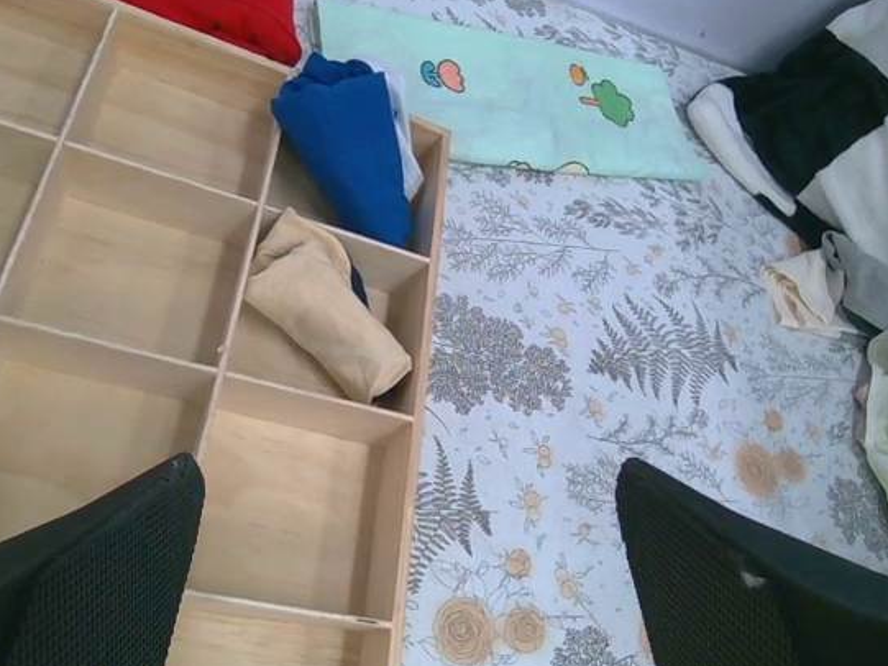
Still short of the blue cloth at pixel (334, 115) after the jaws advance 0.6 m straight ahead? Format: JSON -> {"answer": false}
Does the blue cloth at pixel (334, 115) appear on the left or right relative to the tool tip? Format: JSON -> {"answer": "left"}
